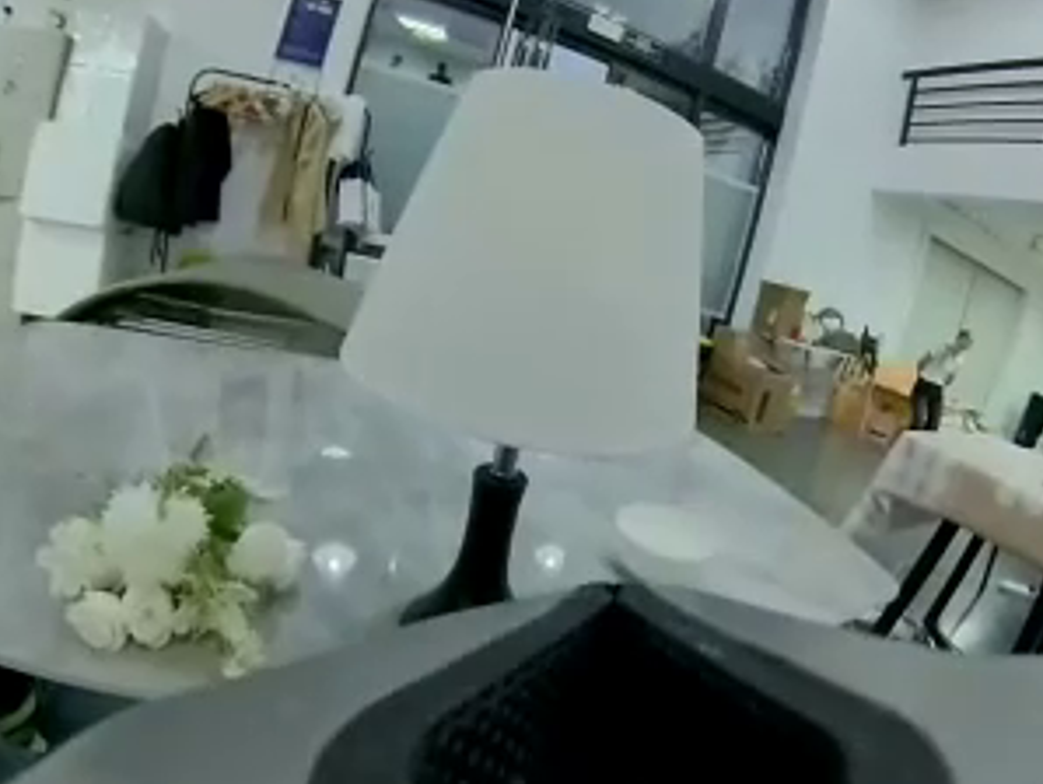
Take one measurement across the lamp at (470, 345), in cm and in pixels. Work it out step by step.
Real size ≈ 18.6 cm
Edges: (348, 340), (695, 357)
Size in pixels = sqrt((695 - 348)^2 + (357 - 340)^2) = 347 px
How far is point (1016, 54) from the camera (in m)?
3.659
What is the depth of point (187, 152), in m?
2.307
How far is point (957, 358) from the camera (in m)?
4.558
